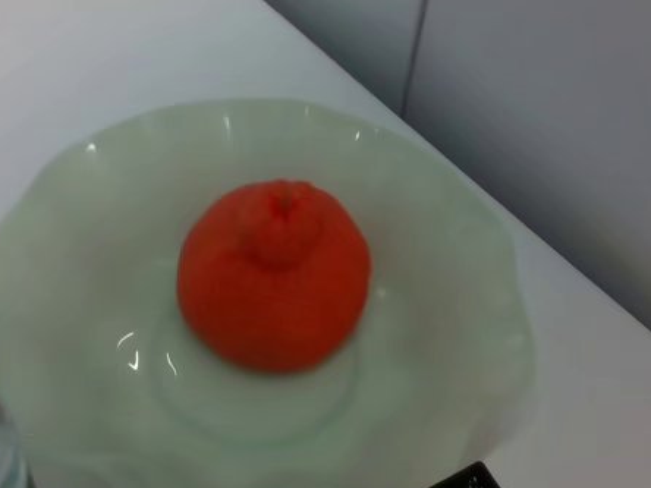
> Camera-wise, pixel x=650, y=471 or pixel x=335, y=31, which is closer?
Pixel x=650, y=471
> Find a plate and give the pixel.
x=449, y=286
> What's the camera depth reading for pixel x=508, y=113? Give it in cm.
47.9 centimetres
